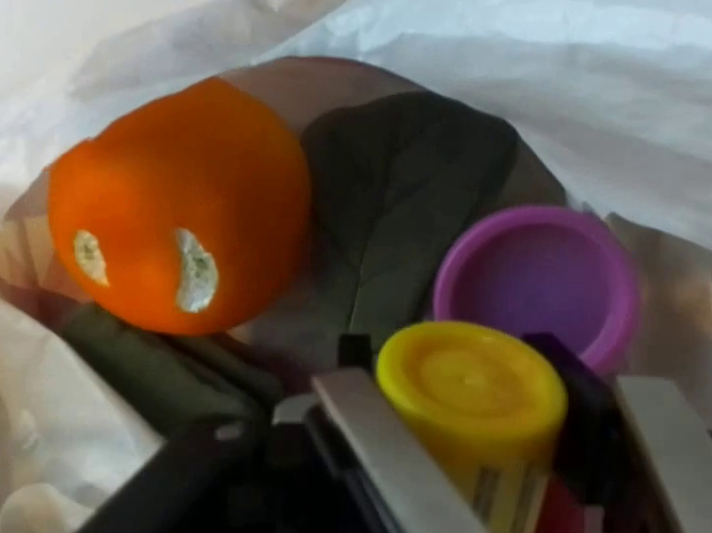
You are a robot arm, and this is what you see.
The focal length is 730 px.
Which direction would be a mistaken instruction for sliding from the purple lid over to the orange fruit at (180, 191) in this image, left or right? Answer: Right
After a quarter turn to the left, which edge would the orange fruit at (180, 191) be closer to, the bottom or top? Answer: Bottom
